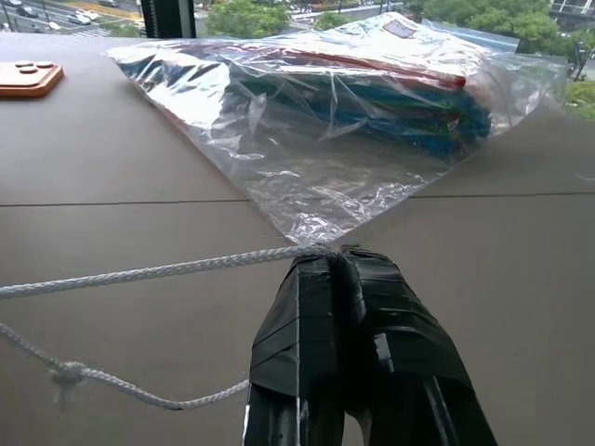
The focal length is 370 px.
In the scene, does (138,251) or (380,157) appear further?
(380,157)

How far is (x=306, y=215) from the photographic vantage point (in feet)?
0.633

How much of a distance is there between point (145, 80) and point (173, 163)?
0.388 ft

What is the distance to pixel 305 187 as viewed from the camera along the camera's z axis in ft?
0.695

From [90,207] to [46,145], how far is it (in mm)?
84

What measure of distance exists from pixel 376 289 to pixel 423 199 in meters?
0.167

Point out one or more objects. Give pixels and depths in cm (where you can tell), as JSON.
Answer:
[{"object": "thin white cord", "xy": [167, 271]}, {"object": "knot", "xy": [69, 370], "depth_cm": 11.5}]

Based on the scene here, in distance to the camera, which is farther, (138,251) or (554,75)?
(554,75)

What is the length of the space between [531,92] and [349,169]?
21.9 cm

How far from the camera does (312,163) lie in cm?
23.0

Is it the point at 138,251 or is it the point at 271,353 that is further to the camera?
the point at 138,251

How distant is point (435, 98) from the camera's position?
0.867ft

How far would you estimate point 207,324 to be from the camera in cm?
13.7

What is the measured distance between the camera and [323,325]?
63mm

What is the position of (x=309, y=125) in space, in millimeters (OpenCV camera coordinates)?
(11, -68, 257)

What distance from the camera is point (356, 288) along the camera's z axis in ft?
0.237

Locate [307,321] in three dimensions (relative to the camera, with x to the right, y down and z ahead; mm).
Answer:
(2, 17, 64)

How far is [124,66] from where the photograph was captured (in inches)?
12.43
